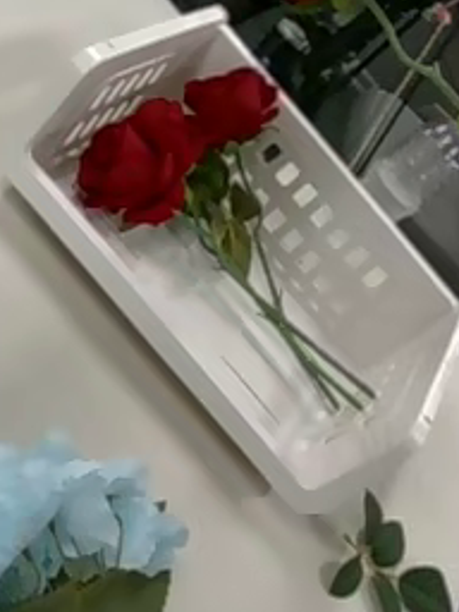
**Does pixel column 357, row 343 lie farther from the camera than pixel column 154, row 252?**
yes

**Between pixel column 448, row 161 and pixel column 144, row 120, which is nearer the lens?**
pixel column 144, row 120

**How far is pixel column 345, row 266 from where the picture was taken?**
88.3 cm

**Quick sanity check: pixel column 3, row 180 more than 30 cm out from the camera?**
yes

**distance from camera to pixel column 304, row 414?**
79.1 cm

